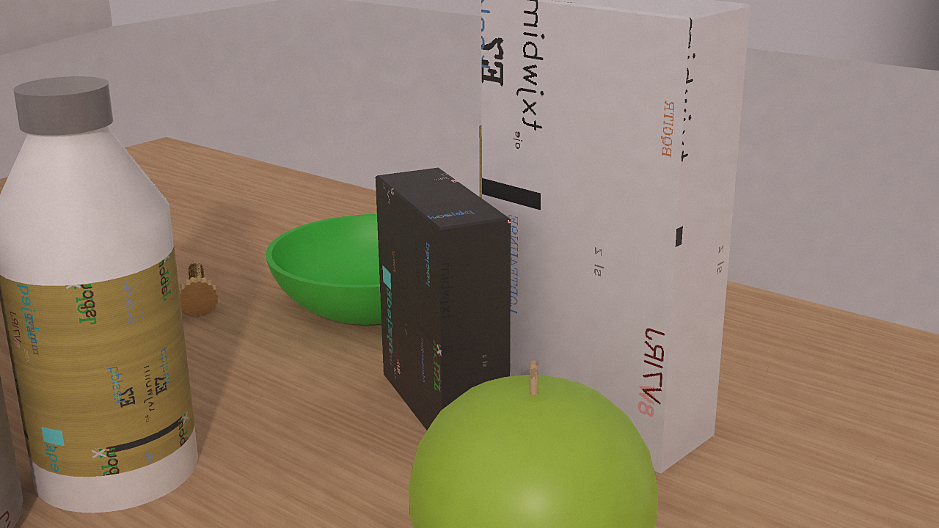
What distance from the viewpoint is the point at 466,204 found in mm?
419

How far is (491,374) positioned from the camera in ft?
1.396

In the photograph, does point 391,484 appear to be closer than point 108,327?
No

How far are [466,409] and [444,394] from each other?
9.4 centimetres

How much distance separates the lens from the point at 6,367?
19.72 inches

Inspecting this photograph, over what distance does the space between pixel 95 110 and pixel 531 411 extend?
17.5cm

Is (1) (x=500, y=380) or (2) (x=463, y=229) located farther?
(2) (x=463, y=229)

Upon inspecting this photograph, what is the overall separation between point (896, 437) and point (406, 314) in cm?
20.1

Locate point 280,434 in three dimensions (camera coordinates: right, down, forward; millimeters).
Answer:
(-76, 69, 444)

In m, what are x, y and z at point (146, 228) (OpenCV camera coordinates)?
(-0.109, -0.012, 0.371)

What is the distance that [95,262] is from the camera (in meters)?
0.362

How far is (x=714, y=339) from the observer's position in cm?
41.9

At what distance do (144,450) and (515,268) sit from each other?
15.5 centimetres

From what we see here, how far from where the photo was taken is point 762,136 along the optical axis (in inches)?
135.18

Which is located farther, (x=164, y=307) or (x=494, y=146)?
(x=494, y=146)

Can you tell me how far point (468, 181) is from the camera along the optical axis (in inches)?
118.87

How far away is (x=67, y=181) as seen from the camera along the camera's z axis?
0.359 meters

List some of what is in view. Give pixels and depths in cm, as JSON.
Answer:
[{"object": "bottle", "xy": [92, 308], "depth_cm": 36.6}]
